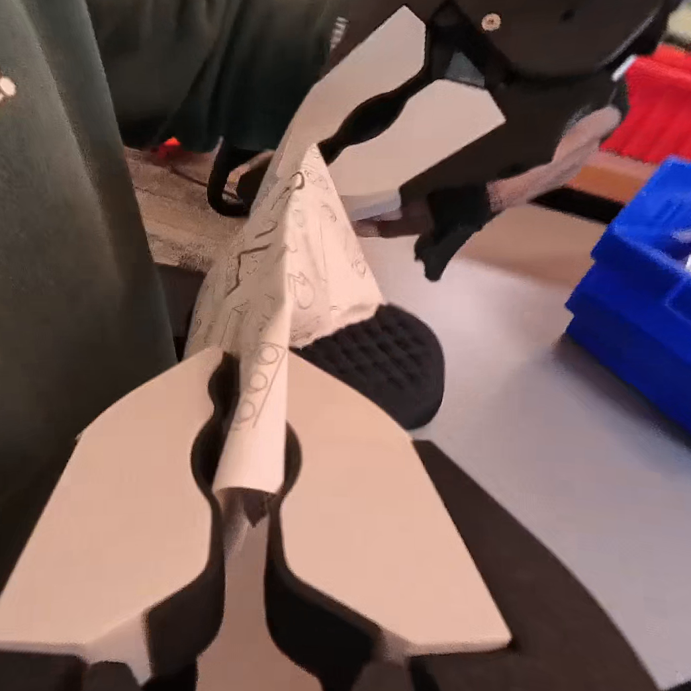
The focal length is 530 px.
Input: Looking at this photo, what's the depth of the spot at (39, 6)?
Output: About 0.204 m.
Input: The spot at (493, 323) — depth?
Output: About 0.503 m from the camera.
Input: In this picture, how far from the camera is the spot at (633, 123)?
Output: 0.794 m from the camera.
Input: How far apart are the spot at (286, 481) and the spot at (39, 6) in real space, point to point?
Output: Estimated: 0.224 m.
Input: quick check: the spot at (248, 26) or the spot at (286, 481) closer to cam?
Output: The spot at (286, 481) is nearer.
